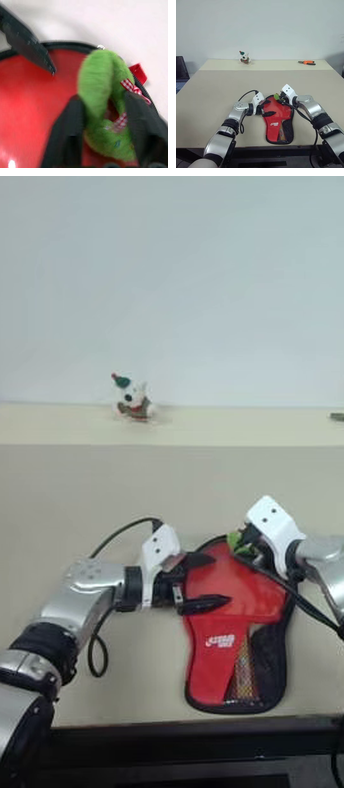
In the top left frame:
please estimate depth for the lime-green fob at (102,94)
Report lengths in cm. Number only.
8.3
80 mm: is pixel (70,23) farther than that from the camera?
Yes.
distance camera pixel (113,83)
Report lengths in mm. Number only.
97
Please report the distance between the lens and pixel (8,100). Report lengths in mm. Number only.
112
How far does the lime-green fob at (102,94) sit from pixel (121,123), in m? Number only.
0.024
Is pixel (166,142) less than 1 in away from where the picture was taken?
No.
